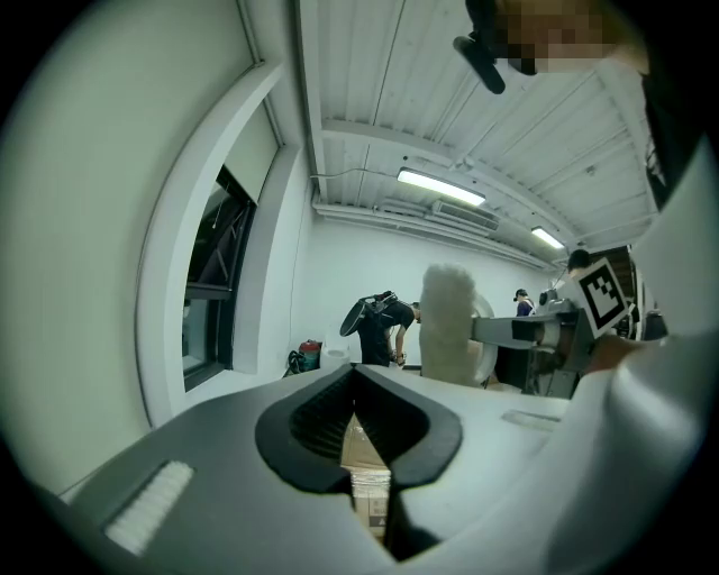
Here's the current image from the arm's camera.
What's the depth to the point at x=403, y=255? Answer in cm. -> 305.2 cm.
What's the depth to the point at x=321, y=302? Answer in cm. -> 277.8 cm.
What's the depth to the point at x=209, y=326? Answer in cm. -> 115.6 cm.
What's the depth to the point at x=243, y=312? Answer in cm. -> 122.9 cm.
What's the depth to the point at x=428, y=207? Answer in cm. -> 272.2 cm.
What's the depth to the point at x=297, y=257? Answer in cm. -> 212.9 cm.
